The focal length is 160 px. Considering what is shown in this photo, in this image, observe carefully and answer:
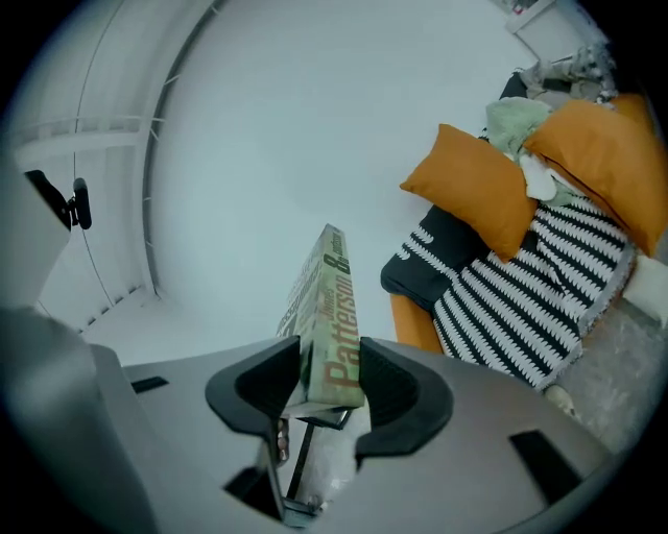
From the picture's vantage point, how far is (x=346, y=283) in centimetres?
13.9

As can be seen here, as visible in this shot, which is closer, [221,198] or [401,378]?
[401,378]

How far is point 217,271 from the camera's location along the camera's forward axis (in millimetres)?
448

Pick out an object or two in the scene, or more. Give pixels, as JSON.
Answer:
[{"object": "orange cushion", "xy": [470, 193]}]

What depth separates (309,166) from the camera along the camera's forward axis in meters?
0.28

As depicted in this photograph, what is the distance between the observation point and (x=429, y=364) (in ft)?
0.20

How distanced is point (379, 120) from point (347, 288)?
285 mm

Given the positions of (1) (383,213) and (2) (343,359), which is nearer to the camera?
(2) (343,359)

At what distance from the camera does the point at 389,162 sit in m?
0.23

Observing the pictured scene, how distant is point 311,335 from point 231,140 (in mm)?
485

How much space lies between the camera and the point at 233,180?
0.36 meters

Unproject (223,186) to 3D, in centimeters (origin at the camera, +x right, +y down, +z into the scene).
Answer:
(-31.1, -22.2, 36.4)

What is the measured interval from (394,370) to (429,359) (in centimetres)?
2.0

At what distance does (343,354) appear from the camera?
100mm

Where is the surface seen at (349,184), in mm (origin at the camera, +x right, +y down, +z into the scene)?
(27, -148, 270)

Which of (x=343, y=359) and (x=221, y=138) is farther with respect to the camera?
(x=221, y=138)

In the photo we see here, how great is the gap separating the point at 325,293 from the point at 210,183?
499mm

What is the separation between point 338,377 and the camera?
8.8 cm
